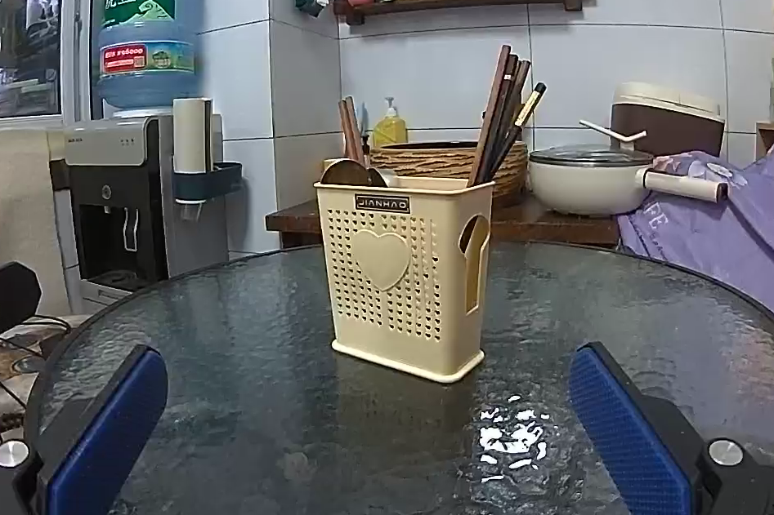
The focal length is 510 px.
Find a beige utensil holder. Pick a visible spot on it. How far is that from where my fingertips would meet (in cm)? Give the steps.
Where the fingertips would meet: pixel (370, 340), depth: about 12.9 cm
Beige utensil holder: pixel (409, 246), depth: about 38.5 cm
Ahead = object depth - fingertip depth = 38.5 - 12.9 = 25.6 cm
Right of the fingertips: about 3.3 cm
Down from the fingertips: about -0.2 cm
Total distance = sqrt(ahead^2 + right^2 + down^2) = sqrt(25.6^2 + 3.3^2 + (-0.2)^2) = 25.8 cm
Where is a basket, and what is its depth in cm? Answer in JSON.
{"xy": [414, 158], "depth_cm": 108.2}
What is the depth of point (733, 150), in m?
1.165
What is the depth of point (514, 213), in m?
1.068
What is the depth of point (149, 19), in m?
1.070
